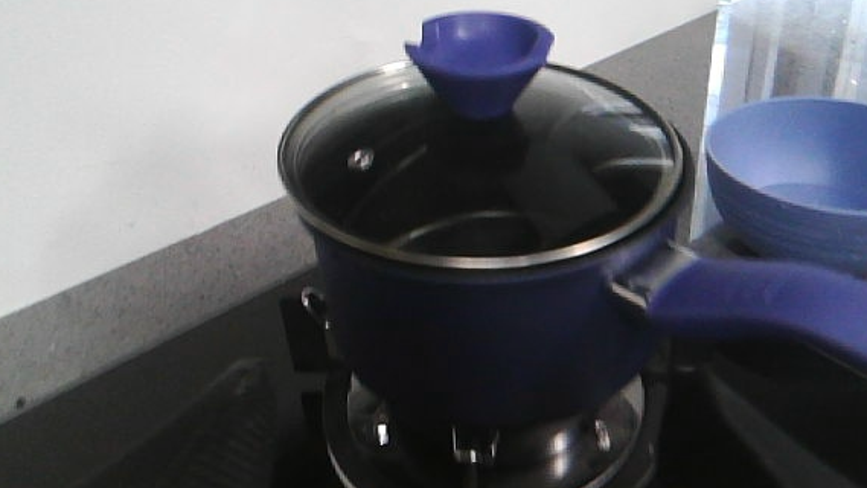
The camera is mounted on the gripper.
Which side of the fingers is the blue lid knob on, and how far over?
Right by 0.7 centimetres.
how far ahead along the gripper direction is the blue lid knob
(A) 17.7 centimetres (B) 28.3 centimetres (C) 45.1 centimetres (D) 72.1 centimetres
(A)
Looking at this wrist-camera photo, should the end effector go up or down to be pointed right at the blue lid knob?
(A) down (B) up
(B)
